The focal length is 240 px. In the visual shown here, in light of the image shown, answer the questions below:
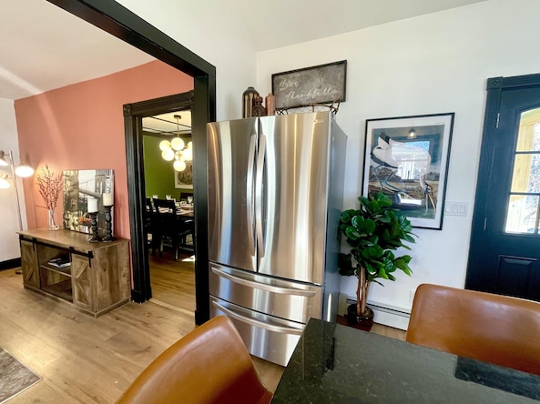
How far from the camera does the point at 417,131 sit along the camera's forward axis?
80.0 inches

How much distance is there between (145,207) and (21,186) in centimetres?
250

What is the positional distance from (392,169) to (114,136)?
2793mm

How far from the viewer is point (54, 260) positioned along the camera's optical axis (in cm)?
275

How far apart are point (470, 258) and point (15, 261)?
558 cm

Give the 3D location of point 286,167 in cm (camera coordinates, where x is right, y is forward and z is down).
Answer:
(10, 157, -22)

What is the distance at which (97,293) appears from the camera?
2334 millimetres

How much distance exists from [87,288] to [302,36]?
3175 millimetres

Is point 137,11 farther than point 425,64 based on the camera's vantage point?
No

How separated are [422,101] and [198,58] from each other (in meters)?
1.79

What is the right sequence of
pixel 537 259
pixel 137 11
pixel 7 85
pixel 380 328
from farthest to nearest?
pixel 7 85, pixel 380 328, pixel 537 259, pixel 137 11

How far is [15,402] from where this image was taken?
1452 millimetres

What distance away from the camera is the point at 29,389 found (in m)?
1.54

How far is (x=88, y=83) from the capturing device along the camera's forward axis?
8.77 feet

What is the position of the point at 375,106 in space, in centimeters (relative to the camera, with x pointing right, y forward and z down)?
(92, 217, -83)

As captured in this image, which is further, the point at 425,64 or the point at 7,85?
the point at 7,85

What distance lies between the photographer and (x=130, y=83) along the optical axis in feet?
7.98

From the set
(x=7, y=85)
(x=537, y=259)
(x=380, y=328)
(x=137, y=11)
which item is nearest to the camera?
(x=137, y=11)

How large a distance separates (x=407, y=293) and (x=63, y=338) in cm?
302

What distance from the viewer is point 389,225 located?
191 cm

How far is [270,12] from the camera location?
2.11 metres

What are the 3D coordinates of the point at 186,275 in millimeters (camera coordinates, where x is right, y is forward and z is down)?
(-1174, 3362, 1022)

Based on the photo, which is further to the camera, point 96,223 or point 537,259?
point 96,223
